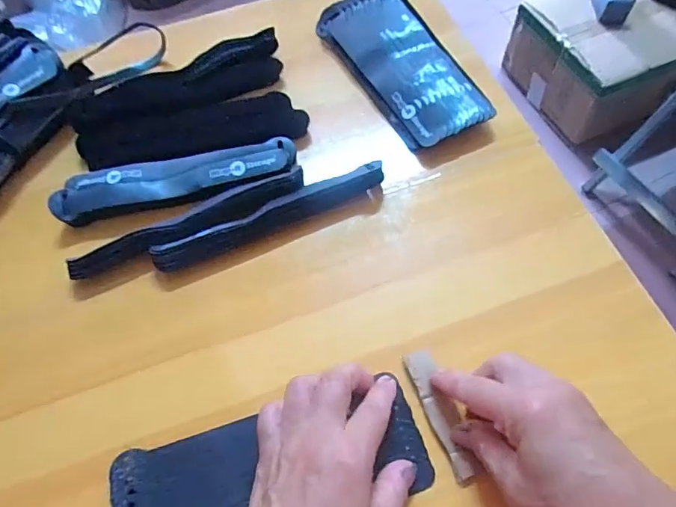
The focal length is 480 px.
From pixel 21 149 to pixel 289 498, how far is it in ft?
1.254

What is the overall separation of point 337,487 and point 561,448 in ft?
0.387

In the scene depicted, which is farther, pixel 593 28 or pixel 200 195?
pixel 593 28

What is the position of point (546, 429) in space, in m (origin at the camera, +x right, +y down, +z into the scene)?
(0.110, 0.093, 0.251)

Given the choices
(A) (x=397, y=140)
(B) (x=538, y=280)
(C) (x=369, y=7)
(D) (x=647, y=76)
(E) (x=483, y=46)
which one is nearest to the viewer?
(B) (x=538, y=280)

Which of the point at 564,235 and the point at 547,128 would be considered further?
the point at 547,128

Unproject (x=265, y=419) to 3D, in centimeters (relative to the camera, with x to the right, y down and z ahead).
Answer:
(-4.6, 10.5, 30.3)

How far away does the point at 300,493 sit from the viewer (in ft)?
0.826

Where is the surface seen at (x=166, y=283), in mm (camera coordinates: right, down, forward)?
(-138, 24, 383)

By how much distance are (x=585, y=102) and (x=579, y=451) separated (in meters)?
0.921

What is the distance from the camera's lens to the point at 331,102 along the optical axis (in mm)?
471

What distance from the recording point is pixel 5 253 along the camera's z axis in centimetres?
40.7

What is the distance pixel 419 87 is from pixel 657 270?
0.741 meters

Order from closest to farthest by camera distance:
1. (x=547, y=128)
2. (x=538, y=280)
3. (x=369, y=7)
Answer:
(x=538, y=280)
(x=369, y=7)
(x=547, y=128)

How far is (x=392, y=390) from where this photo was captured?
1.056ft

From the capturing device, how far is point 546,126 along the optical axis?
110.1 cm

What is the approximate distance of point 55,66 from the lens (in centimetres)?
43.9

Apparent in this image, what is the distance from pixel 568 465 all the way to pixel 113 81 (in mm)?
481

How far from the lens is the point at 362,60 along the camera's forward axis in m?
0.460

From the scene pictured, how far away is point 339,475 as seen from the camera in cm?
25.7

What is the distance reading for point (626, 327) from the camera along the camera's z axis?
36.6 centimetres

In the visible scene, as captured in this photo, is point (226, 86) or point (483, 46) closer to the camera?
point (226, 86)

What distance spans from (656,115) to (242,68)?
0.799m
